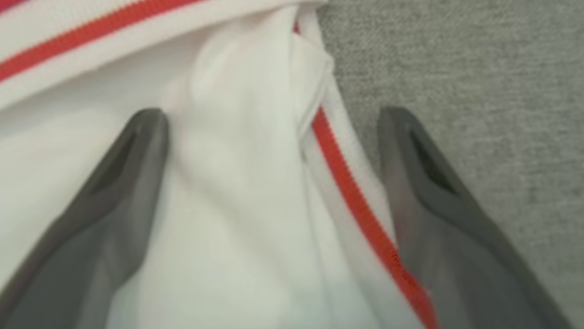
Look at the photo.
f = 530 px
range to the spot at (163, 90):
0.098 m.
range to the spot at (558, 139):
0.099 m.
measured depth of the spot at (214, 135):
0.093 m.
the spot at (430, 202) to the spot at (150, 97) straight line:
0.053 m.
the spot at (430, 202) depth estimate:
0.083 m.
the spot at (288, 295) z distance from camera:
0.091 m.
